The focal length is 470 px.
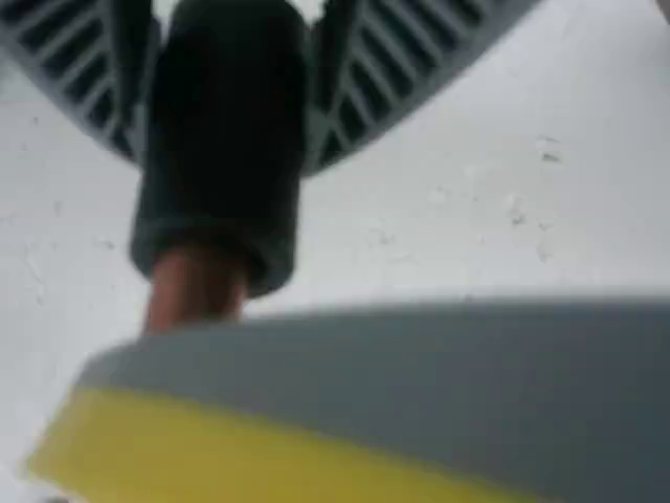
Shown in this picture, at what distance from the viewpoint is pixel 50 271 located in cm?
27.6

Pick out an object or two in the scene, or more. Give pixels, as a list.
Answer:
- black sleeve [222, 136]
- copper shank [194, 288]

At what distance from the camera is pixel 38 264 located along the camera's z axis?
278 mm

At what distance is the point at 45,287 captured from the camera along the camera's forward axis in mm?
271
